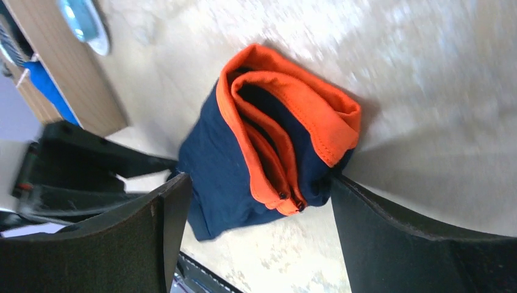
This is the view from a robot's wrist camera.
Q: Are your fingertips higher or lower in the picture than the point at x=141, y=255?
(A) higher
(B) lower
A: (A)
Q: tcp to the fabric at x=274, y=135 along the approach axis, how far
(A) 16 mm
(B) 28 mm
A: (A)
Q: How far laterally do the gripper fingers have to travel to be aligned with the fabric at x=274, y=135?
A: Right 7 mm.
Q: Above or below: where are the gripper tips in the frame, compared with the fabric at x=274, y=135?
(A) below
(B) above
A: (A)
